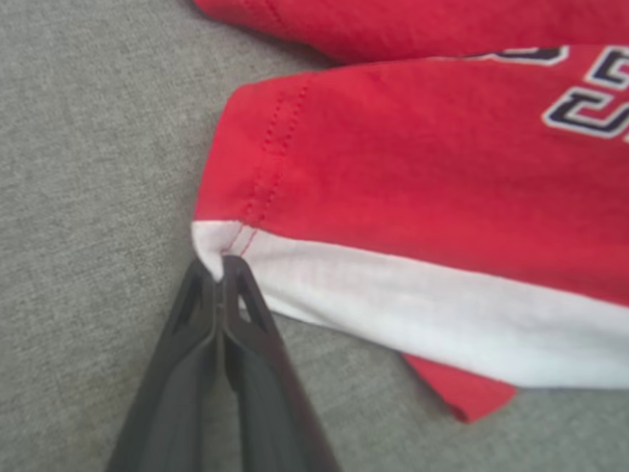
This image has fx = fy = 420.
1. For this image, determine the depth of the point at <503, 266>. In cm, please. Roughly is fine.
11
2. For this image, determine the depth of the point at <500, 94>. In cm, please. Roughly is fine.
11
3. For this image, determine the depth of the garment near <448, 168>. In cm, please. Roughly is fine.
11
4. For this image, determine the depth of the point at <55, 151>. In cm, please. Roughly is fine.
10
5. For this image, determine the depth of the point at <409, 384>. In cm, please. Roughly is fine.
11
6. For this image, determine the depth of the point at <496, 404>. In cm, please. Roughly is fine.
11
